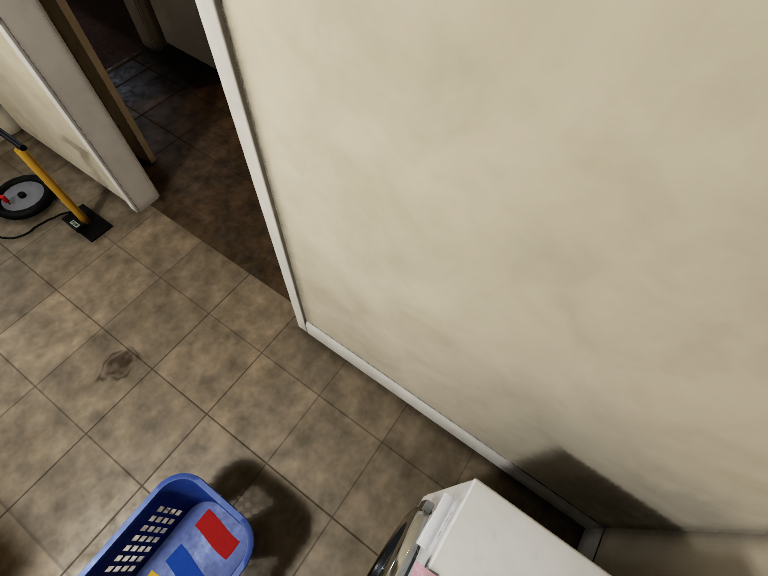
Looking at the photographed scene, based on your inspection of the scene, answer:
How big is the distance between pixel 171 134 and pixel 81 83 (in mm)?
859

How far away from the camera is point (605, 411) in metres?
0.928

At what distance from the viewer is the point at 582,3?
40.7 cm

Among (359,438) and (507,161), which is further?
(359,438)

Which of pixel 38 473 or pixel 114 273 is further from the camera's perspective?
pixel 114 273

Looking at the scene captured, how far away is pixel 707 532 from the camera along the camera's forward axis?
106.0cm

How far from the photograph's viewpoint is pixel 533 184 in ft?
1.959

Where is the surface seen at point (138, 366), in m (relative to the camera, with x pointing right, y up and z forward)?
(-1.070, -0.342, 1.809)

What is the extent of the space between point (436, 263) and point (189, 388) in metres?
1.378

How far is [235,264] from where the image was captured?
6.830 ft

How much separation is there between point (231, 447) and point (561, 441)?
123.8cm

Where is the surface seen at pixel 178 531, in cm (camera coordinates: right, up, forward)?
(-75.3, -89.2, 152.0)

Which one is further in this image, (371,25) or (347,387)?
(347,387)

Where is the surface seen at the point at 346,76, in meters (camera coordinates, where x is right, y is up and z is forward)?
(-0.059, 0.335, 0.657)

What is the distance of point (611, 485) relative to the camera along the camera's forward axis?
1.202 metres

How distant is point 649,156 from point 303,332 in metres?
1.639

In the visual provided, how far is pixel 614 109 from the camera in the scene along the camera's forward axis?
46.0 centimetres

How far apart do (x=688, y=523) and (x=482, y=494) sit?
0.663 metres

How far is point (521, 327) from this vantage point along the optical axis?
0.882 metres

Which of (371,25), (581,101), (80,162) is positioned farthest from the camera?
(80,162)

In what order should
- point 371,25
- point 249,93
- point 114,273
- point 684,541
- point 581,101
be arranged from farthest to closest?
point 114,273, point 684,541, point 249,93, point 371,25, point 581,101

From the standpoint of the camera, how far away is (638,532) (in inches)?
51.71

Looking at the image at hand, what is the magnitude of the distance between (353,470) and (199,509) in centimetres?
58.8
